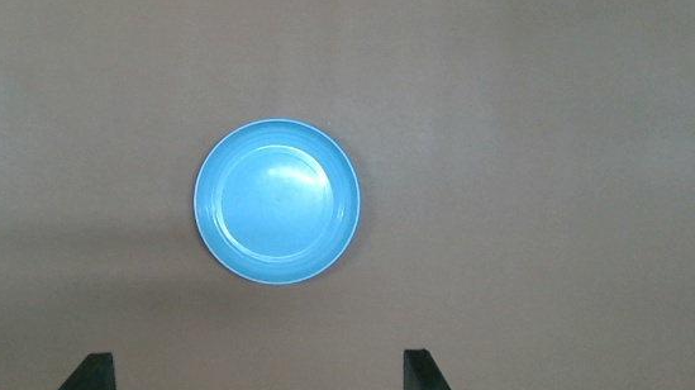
the blue plate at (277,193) along-axis offset from the fingertips: 44cm
